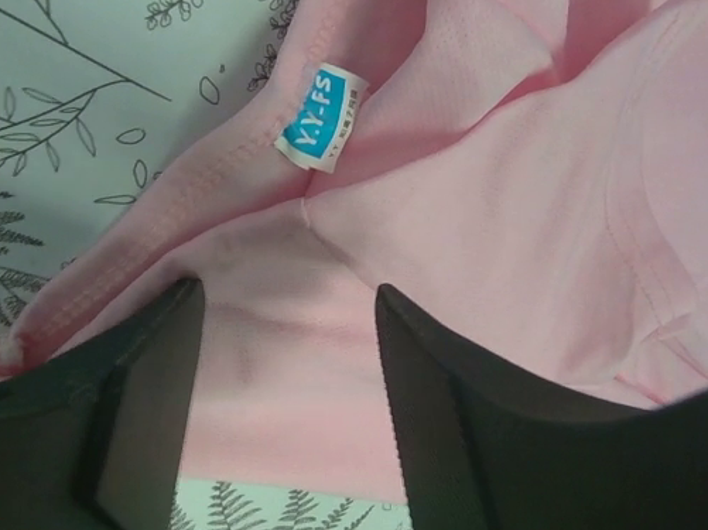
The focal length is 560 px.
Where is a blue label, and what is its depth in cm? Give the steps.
Location: (321, 134)
Edge pixels: (300, 165), (344, 69)
Size in the image = √((344 - 300)² + (165 - 69)²) = 106 px
Physical size ≈ 2.5 cm
Distance = focal length · physical size / size in the image = 560 · 2.5 / 106 = 13.2 cm
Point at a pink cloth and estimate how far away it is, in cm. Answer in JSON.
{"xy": [527, 166], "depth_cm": 15.5}
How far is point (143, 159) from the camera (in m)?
0.130
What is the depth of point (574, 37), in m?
0.158
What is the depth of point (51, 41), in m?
0.110
